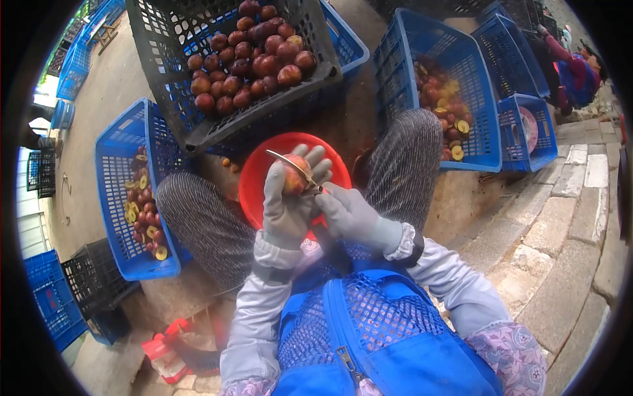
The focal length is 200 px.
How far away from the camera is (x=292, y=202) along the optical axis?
0.290 metres

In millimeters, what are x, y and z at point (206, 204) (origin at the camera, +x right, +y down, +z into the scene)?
(-216, 15, 322)

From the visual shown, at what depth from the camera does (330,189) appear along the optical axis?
276mm

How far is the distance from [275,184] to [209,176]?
0.663 meters

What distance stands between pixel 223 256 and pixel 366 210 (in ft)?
0.863

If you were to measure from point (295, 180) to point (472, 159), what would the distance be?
2.302 ft

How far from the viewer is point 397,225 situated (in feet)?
0.945

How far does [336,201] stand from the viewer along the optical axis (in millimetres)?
261

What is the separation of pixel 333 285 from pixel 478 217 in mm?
977

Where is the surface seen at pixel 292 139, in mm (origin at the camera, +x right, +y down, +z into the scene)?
(-81, -142, 487)

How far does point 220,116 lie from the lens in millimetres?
466

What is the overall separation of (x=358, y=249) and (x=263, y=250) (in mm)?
181

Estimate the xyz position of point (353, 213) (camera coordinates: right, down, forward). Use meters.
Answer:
(0.037, 0.022, 0.263)

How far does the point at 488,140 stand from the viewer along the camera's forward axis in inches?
21.39

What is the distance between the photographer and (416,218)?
0.344 metres

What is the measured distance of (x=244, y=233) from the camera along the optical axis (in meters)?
0.362

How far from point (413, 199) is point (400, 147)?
0.093 metres

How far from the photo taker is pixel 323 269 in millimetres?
346
